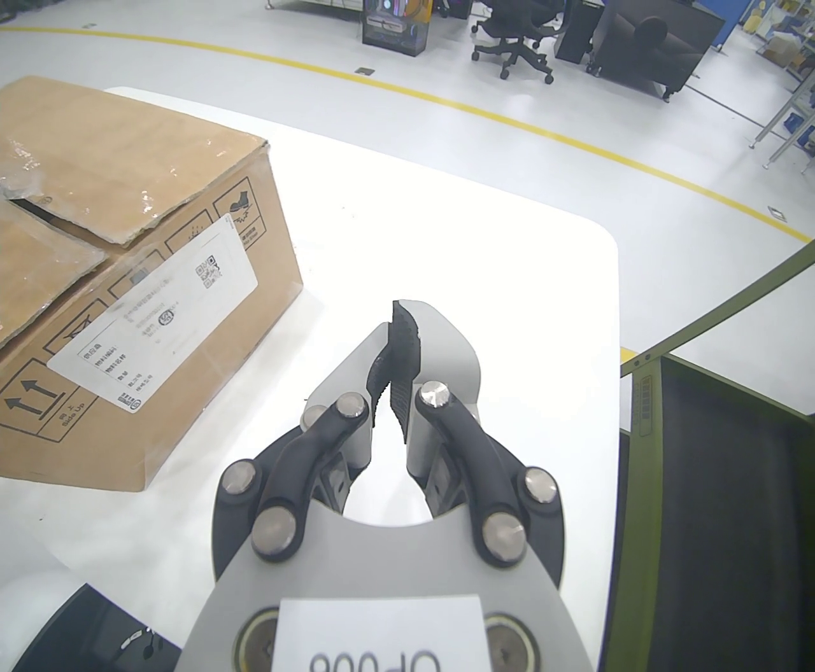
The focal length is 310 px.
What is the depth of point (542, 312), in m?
0.35
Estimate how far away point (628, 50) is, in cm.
225.8
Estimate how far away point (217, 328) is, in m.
0.24
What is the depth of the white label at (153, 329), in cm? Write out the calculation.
Real size ~ 12.7 cm
Endpoints: (88, 390), (243, 247)
Size in the image = sqrt((243 - 88)**2 + (390 - 247)**2) = 211 px
Depth = focal length * real size / size in the image = 310 * 12.7 / 211 = 18.7 cm
